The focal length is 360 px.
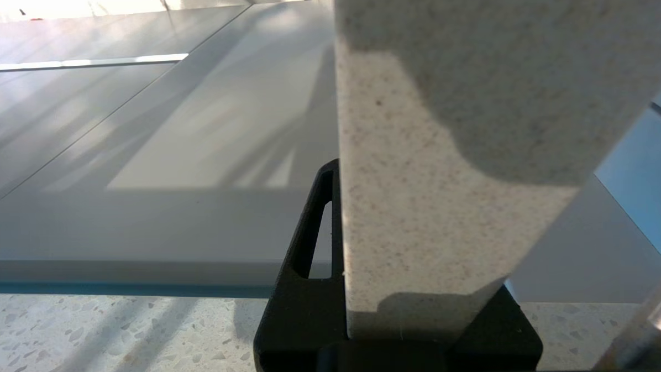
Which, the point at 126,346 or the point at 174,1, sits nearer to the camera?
the point at 126,346

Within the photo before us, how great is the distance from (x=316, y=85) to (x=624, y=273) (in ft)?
0.940

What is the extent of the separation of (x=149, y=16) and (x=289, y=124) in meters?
0.650

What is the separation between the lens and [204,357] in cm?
12.0

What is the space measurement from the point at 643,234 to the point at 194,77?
419mm

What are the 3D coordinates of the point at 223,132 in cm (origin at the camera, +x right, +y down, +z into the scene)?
(-8.8, -4.4, 29.4)

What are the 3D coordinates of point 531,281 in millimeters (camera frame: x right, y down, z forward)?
(93, 44, 162)

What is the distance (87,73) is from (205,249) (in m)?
0.405

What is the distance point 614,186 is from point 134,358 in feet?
0.816

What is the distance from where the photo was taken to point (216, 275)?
174mm

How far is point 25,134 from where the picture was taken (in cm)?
32.2

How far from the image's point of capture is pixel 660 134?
163mm

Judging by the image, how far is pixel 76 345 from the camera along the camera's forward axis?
0.127 meters

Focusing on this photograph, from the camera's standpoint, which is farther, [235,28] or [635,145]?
[235,28]

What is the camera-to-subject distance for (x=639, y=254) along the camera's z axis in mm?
166

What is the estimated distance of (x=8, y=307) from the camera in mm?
142

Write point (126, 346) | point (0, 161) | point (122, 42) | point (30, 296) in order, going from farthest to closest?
1. point (122, 42)
2. point (0, 161)
3. point (30, 296)
4. point (126, 346)

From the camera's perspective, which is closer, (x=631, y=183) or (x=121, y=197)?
(x=631, y=183)

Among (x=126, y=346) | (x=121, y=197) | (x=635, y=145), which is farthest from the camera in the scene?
(x=121, y=197)

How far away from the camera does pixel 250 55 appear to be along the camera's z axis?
1.506ft

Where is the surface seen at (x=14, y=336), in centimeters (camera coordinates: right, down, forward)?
(-11.5, 5.5, 13.2)

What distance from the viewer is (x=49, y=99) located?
390 mm

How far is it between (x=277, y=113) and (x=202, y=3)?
26.00 inches
